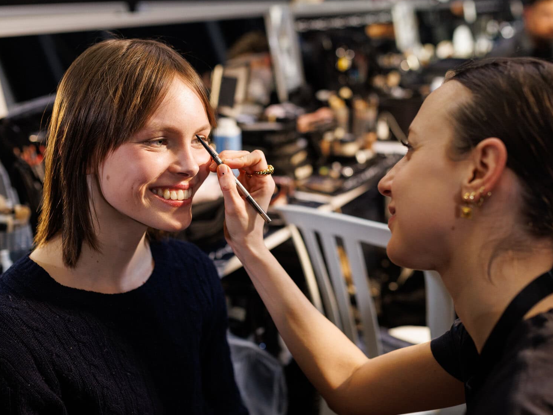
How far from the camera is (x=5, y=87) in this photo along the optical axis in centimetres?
214

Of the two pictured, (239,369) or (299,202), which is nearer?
(239,369)

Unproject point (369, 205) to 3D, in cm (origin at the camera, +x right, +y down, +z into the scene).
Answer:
(49, -1, 288)

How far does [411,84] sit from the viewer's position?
342cm

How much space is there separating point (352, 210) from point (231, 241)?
1.75 meters

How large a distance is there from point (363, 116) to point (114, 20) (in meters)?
1.19

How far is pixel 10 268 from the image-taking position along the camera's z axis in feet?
3.05

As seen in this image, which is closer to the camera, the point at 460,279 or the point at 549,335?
the point at 549,335

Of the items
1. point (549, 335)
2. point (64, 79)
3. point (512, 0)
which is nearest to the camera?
point (549, 335)

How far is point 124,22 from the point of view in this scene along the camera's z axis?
221 centimetres

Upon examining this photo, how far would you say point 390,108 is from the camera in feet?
9.61

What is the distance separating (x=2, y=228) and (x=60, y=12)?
3.31ft

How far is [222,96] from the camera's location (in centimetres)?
228

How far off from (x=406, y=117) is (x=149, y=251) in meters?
2.11

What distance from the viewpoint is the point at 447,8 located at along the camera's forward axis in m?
4.70

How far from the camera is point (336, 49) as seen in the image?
9.90 ft

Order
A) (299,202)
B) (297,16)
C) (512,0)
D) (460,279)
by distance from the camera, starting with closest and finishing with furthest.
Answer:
(460,279), (299,202), (297,16), (512,0)

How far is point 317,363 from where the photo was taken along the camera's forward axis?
1.01 m

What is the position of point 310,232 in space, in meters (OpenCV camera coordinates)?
(0.10, 0.07, 1.58)

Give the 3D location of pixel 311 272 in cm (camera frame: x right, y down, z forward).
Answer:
(11, 20, 167)

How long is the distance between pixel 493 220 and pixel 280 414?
115 cm

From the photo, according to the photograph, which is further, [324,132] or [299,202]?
[324,132]

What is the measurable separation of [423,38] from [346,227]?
3539 mm
